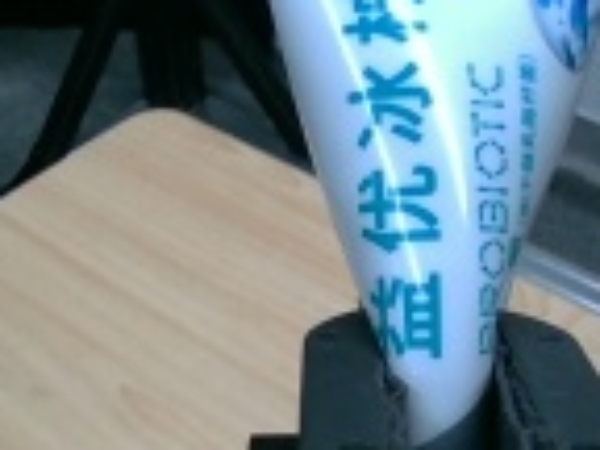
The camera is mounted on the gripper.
1. How much farther from the viewer is the spot at pixel (197, 93) than the spot at pixel (447, 347)? Roughly is fine. Answer in a sentence.
Measured from the camera, the spot at pixel (197, 93) sits behind the spot at pixel (447, 347) by 1.6 m.
2. How much farther from the viewer is the spot at pixel (202, 89) than the spot at pixel (139, 322)? Roughly is fine. Answer in a sentence.
Measured from the camera, the spot at pixel (202, 89) sits behind the spot at pixel (139, 322) by 1.2 m.
3. How much farther from the viewer is the spot at pixel (47, 64) than the spot at pixel (247, 397)? Roughly is fine. Answer in a sentence.
Measured from the camera, the spot at pixel (47, 64) sits behind the spot at pixel (247, 397) by 1.4 m.
4. What's the range from the camera to the spot at pixel (577, 172)? Roughly is fine. Answer in a sentence.
Looking through the camera, the spot at pixel (577, 172) is about 1.5 m away.
5. I need the actual distance from the spot at pixel (139, 322) to the spot at pixel (577, 172), not the on-screen one. Roughly is fine. Answer in a sentence.
Measured point to point, the spot at pixel (139, 322) and the spot at pixel (577, 172) are 1.2 m apart.
